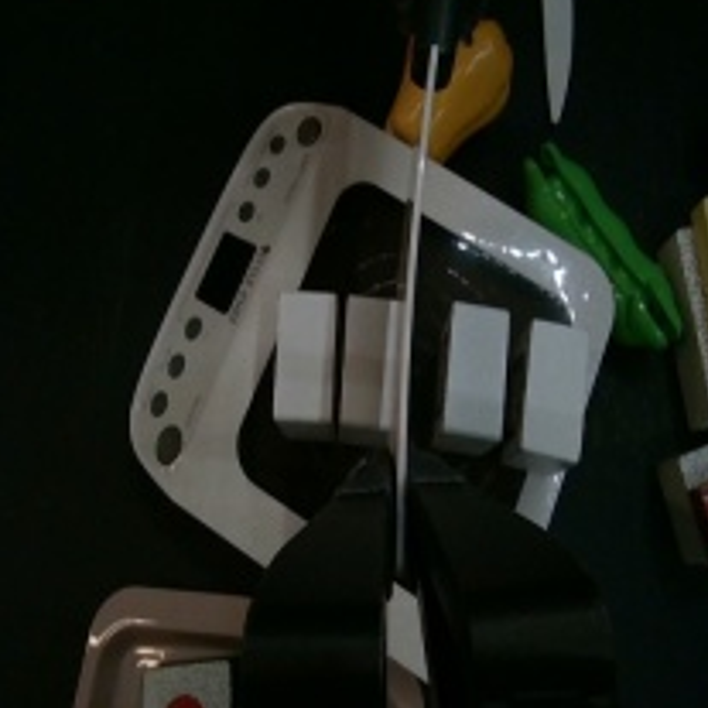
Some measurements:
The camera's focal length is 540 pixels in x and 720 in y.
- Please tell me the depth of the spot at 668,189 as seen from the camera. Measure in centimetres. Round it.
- Roughly 30 cm from the viewpoint.
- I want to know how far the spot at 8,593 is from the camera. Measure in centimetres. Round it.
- Maybe 25 cm.
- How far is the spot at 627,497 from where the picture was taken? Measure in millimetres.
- I'd estimate 263 mm.
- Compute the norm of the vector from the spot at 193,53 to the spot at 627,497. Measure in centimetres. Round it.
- Looks like 30 cm.
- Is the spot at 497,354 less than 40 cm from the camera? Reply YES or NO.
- YES
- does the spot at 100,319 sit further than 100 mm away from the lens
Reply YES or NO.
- YES
